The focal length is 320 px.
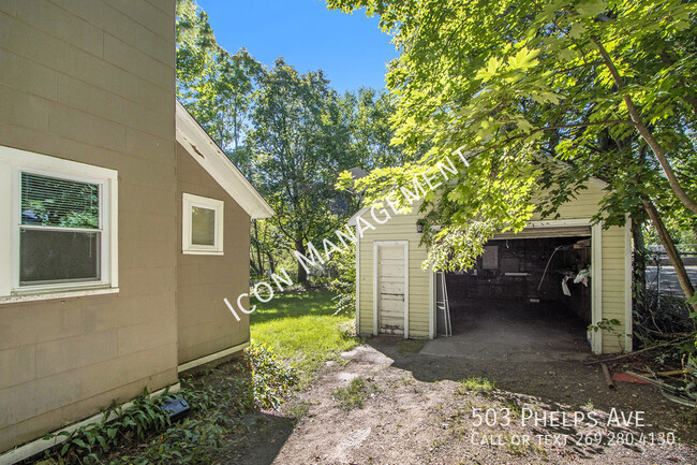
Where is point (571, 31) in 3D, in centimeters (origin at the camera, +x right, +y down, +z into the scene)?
(149, -134, 211)

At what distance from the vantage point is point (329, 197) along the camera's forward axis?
18.6 meters

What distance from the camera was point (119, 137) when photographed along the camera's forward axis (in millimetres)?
3367

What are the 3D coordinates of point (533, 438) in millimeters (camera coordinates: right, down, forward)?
(1899, 2114, 3236)

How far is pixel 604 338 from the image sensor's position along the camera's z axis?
19.6 ft

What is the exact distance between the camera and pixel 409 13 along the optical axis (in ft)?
18.8

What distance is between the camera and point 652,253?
6637 mm

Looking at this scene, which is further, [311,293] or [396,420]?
[311,293]

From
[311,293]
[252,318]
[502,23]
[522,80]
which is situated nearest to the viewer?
[522,80]

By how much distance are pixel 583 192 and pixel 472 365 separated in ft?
13.2

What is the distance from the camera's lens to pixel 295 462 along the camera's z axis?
292 cm

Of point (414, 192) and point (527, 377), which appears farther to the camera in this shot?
point (527, 377)

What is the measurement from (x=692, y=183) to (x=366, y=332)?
20.8ft

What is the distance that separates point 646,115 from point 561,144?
900 mm

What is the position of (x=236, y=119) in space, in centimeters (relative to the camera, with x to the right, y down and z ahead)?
(-745, -749, 2097)

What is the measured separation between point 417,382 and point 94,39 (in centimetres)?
586

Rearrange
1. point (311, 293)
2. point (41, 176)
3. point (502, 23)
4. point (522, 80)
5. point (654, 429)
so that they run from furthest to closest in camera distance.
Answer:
point (311, 293)
point (502, 23)
point (654, 429)
point (41, 176)
point (522, 80)

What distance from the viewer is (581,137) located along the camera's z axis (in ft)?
13.4

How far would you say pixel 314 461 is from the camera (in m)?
2.93

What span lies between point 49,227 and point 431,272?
642 cm

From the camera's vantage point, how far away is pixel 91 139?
10.2 ft

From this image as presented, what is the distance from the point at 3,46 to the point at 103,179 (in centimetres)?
121

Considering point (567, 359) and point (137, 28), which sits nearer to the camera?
point (137, 28)
